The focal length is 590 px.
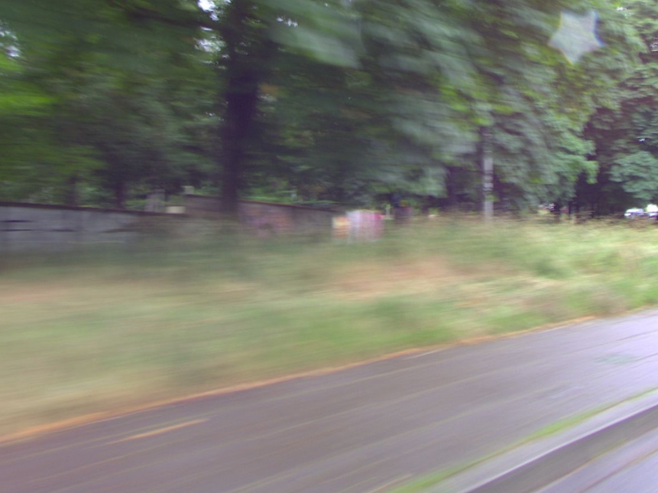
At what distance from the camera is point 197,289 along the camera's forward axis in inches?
248

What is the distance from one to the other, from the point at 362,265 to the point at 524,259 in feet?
10.2

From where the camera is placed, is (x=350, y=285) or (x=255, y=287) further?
(x=350, y=285)

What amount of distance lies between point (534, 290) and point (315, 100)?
3786 millimetres

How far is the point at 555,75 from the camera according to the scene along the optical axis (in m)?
21.4

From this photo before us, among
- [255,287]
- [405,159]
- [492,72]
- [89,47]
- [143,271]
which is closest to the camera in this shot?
[89,47]

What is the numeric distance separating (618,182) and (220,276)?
32.9 m

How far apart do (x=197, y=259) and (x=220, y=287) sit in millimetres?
873

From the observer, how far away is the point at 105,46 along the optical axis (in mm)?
5771

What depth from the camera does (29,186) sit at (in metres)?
17.6

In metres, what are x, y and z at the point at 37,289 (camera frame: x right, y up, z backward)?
(-2.94, -0.41, -5.99)

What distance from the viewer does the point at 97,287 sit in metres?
5.59

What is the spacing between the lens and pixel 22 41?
5008 mm

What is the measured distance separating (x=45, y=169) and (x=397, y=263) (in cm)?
1465

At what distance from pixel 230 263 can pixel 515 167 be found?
13.0m

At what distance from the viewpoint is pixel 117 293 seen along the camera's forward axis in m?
5.88

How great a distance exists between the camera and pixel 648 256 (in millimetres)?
9524

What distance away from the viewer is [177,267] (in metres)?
6.83

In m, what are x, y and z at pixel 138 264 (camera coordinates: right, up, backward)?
(-2.17, -0.20, -6.75)

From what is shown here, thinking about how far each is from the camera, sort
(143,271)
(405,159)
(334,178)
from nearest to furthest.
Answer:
(143,271) → (405,159) → (334,178)

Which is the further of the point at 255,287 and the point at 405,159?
the point at 405,159

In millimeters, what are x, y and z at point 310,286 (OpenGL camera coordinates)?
(-204, -430, -6688)

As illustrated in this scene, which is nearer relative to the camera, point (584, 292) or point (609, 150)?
point (584, 292)
